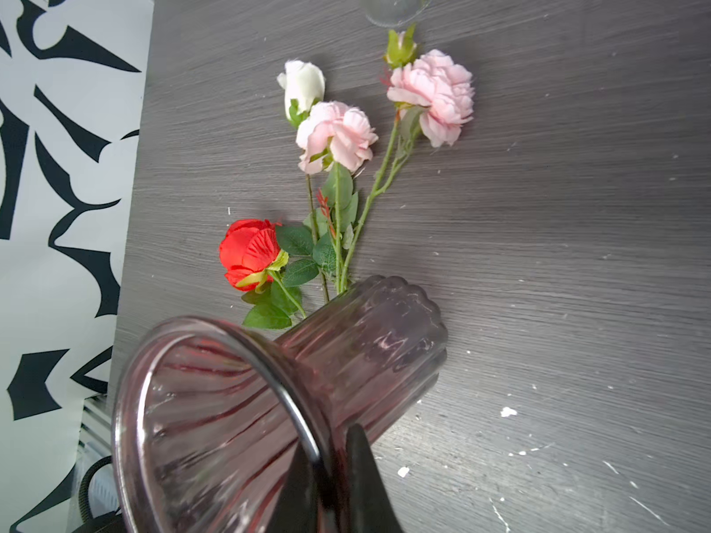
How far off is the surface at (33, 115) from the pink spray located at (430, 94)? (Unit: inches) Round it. 23 in
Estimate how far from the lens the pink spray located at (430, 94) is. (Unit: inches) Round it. 9 in
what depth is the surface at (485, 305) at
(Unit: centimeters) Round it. 26 cm
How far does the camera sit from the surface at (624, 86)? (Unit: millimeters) 236 mm
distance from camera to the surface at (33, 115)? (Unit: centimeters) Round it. 42 cm
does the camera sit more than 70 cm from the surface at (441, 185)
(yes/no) no
